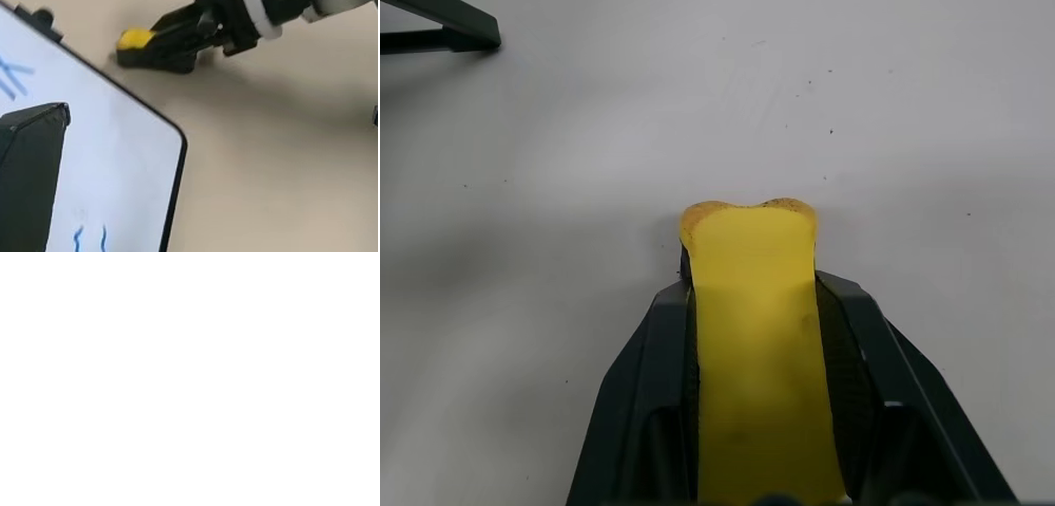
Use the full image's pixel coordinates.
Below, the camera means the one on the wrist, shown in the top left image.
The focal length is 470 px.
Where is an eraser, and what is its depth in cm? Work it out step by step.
Location: (136, 42)
Edges: (117, 45), (195, 55)
Apparent size = √((195 − 117)² + (55 − 45)²) = 79 px
Physical size ≈ 7.1 cm
Distance = focal length × physical size ÷ apparent size = 470 × 7.1 ÷ 79 = 42.2 cm
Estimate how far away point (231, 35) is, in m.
0.376
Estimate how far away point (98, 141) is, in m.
0.281
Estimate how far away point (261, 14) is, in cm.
35.3
